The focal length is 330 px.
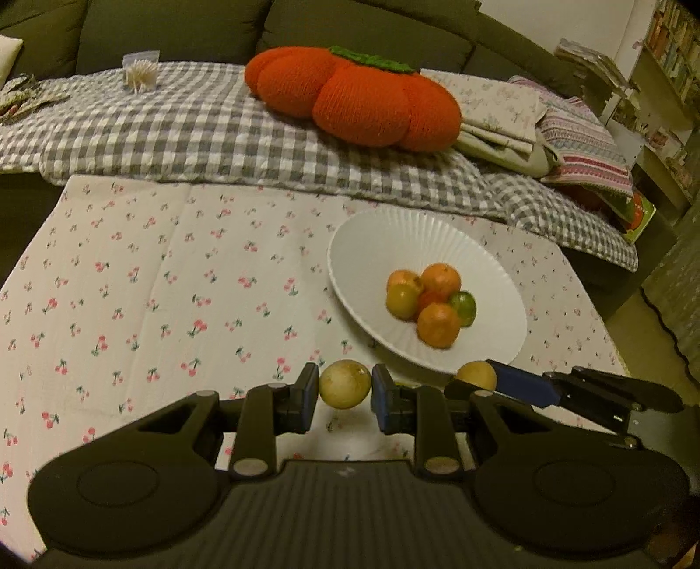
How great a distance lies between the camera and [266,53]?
402 millimetres

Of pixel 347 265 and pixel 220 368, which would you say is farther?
pixel 347 265

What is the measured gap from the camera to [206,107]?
1.233 ft

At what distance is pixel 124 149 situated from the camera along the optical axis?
0.32m

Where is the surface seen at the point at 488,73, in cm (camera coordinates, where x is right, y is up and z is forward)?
(44.0, 68.4, 76.6)

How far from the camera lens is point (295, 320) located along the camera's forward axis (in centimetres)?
27.6

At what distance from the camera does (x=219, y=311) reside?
0.26 meters

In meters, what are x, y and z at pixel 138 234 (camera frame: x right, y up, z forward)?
(-0.219, 0.063, 0.290)

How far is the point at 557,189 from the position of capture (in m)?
0.63

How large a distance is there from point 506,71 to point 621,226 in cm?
59.7

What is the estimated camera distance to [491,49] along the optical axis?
72.7cm

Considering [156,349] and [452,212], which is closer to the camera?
[156,349]

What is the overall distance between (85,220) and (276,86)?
0.973 ft

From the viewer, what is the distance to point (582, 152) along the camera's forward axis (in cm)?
56.0

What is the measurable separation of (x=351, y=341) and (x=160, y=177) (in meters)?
0.31

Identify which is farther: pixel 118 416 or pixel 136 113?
pixel 136 113

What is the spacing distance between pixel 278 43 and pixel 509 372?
2.983ft

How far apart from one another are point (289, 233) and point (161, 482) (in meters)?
0.31

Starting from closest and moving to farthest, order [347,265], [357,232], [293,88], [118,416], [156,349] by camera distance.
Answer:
[118,416] < [156,349] < [347,265] < [357,232] < [293,88]

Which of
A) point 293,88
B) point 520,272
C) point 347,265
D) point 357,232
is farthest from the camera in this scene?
point 520,272

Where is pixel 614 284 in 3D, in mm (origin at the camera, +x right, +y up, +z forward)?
(807, 29, 733)

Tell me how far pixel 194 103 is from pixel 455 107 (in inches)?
15.68

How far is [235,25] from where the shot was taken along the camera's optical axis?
0.59 metres
